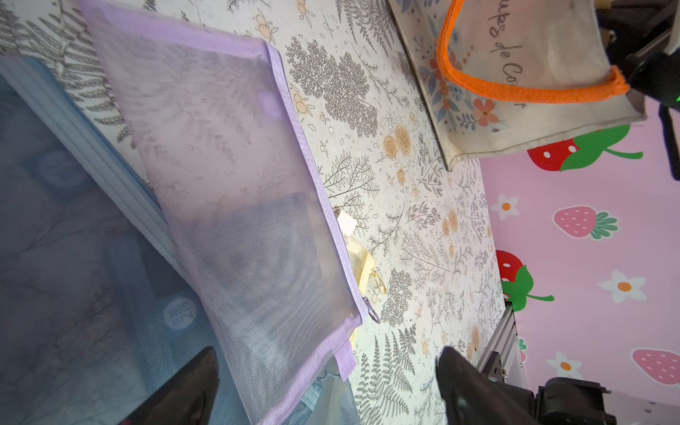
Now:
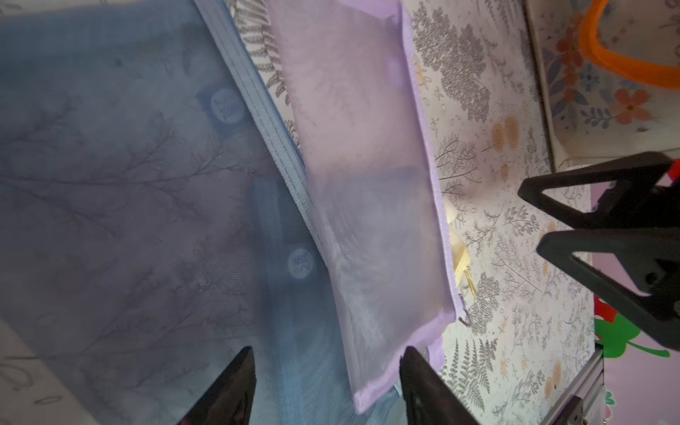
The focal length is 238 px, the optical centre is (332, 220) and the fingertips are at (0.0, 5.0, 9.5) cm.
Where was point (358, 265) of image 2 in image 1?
[249, 298]
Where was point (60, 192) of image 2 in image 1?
out of view
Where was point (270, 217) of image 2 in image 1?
[134, 275]
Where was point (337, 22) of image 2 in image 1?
[198, 65]
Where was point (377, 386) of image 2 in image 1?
[281, 411]
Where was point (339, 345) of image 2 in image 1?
[232, 385]
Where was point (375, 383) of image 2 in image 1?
[279, 408]
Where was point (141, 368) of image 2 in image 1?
out of view
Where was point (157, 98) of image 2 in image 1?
out of view
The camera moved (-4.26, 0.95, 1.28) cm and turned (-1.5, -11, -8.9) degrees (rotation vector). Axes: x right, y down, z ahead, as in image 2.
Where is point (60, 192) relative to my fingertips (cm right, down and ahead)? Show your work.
Match in image 1: out of view, so can't triangulate
Depth by eye: about 8.5 cm
Right of the camera = (x - centre x) * depth / focal length = (60 - 332) * 8.5 / 238 = -9.7 cm
Down from the camera = (y - centre y) * depth / focal length = (192 - 220) * 8.5 / 238 = -1.0 cm
From the fingertips = (right, down, depth) - fingertips = (-9.7, -1.0, 8.5) - (0.0, 5.0, 9.5) = (-9.7, -6.0, -1.0) cm
Between the fingers? no
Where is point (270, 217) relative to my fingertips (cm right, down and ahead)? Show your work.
Match in image 1: (134, 275)
Lens distortion: small
Corrected for the turn = (134, 275) rotated by (1.5, 11, 8.9) degrees = (197, 238)
Disparity in x = 197 - 270 = -73 px
Pixels from centre = 197 - 332 = -135 px
Depth = (focal length * move right - pixels from centre * move ahead) / disparity = (238 * (-4.26) - (-135) * 1.28) / (-73) = (-1013.88 - (-172.8)) / (-73) = -841.08 / (-73) = 11.5 cm
Right of the camera = (x - centre x) * depth / focal length = (270 - 332) * 11.5 / 238 = -3.0 cm
Down from the camera = (y - centre y) * depth / focal length = (217 - 220) * 11.5 / 238 = -0.1 cm
From the fingertips = (right, down, depth) - fingertips = (-3.0, -0.1, 11.5) - (0.0, 5.0, 9.5) = (-3.0, -5.1, 2.0) cm
Between the fingers? no
